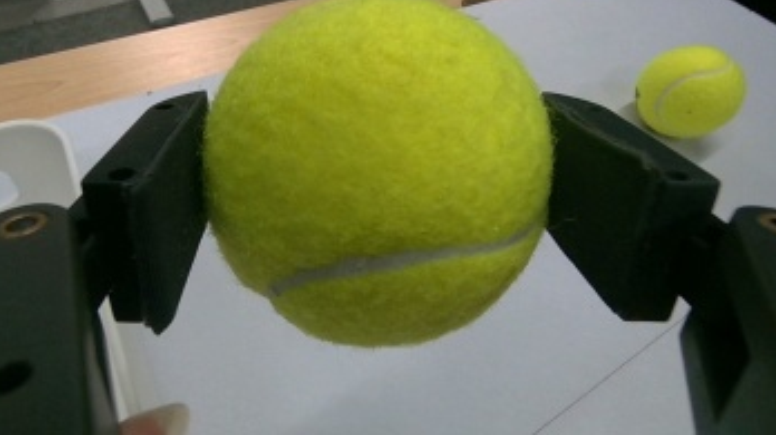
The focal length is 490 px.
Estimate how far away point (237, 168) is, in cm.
8.6
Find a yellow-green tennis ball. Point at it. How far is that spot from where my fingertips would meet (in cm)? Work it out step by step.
Where the fingertips would meet: at (362, 146), depth ≈ 10.8 cm
Yellow-green tennis ball: at (377, 141), depth ≈ 7.6 cm
Forward = object depth - fingertip depth = 7.6 - 10.8 = -3.2 cm
Right of the fingertips ≈ 0.1 cm
Down from the fingertips ≈ 0.1 cm
Straight-line distance = √(forward² + right² + down²) = √((-3.2)² + 0.1² + 0.1²) = 3.2 cm
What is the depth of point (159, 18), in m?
1.550
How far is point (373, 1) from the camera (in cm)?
8.7
